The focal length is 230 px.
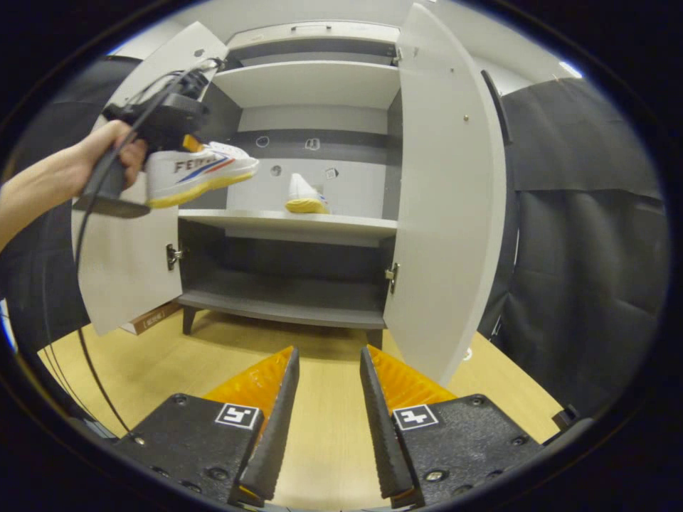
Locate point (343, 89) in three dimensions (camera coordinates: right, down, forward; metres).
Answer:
(0.013, -0.466, 0.419)

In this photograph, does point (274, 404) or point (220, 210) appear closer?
point (274, 404)

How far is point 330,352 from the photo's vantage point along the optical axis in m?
0.44

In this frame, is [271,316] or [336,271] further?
[336,271]

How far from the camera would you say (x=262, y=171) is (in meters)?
0.55

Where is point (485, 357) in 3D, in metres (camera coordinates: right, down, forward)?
(0.347, 0.266, 0.409)

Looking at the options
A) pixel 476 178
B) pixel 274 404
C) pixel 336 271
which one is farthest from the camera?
pixel 336 271

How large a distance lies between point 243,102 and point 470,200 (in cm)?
63.2

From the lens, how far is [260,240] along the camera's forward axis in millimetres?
603

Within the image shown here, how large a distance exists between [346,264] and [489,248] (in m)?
0.50

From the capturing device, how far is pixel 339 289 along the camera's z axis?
0.53m

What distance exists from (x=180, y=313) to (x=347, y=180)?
0.61m

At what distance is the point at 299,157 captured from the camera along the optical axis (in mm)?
556

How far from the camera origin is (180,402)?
0.174 ft

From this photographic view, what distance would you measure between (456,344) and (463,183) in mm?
149

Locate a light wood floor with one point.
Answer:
[326, 441]

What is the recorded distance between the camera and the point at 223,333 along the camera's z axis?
0.44 meters

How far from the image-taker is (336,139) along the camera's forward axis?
1.804 ft
